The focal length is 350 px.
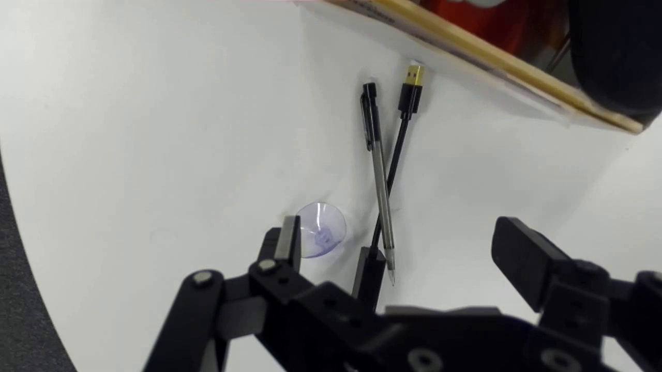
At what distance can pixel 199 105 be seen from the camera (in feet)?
0.812

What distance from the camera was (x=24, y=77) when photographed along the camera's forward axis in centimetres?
24.0

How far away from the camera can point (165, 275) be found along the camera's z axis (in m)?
0.283

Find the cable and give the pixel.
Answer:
(397, 153)

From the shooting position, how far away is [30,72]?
0.239 metres

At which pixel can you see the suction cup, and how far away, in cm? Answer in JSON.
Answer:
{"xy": [322, 231], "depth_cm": 27.6}

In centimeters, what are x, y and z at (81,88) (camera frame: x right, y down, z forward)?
(-16.7, -6.7, 24.2)

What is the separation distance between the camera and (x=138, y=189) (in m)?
0.263

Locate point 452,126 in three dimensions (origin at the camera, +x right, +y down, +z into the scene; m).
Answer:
(0.092, -0.043, 0.255)

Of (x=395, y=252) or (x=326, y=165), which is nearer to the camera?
(x=326, y=165)

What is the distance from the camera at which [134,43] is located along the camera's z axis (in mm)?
235

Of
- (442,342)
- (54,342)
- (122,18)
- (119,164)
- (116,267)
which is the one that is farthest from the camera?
(54,342)

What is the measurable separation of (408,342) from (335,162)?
0.193 metres

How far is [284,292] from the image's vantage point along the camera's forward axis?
10.0 centimetres

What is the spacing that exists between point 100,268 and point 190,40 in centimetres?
19.0

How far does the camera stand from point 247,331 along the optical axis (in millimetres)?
110

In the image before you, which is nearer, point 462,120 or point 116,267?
point 462,120

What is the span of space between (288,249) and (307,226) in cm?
15.0

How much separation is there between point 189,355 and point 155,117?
21.2 cm

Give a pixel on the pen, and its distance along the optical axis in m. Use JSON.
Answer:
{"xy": [382, 181], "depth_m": 0.258}
